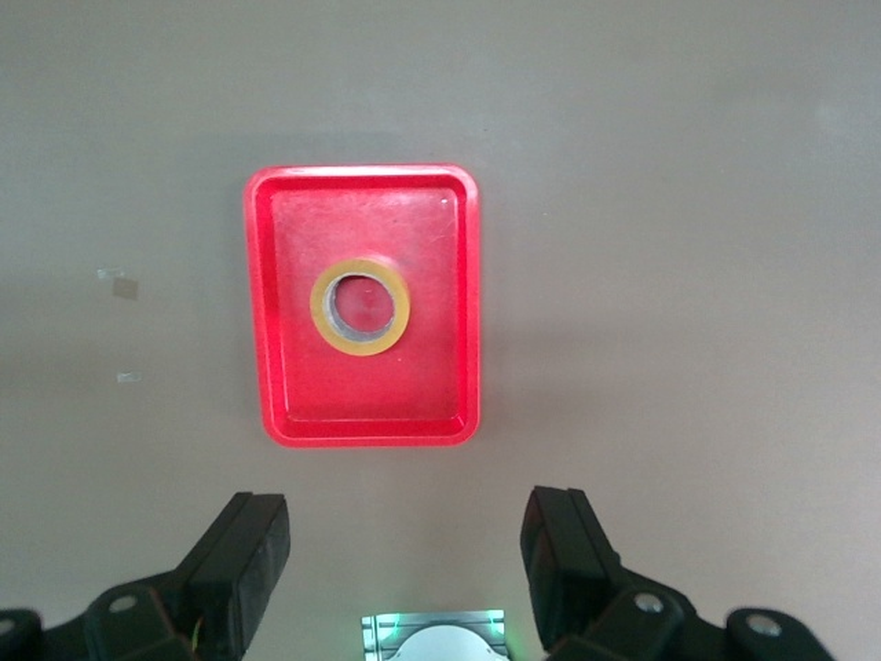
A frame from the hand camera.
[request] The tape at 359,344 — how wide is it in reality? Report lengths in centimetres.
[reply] 11.0 centimetres
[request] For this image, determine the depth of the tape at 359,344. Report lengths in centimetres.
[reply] 61.3 centimetres
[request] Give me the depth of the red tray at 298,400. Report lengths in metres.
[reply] 0.670 metres
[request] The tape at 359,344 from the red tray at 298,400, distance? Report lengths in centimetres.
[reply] 12.6 centimetres
